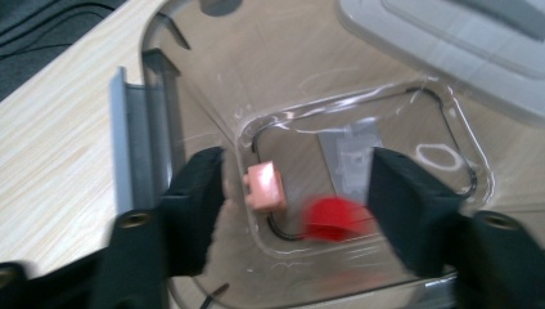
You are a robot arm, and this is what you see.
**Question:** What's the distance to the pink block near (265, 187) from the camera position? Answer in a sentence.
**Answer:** Relative to the camera, the pink block near (265, 187) sits at a depth of 8.0 inches.

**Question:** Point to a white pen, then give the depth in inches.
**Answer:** I don't see the white pen anywhere in the frame.

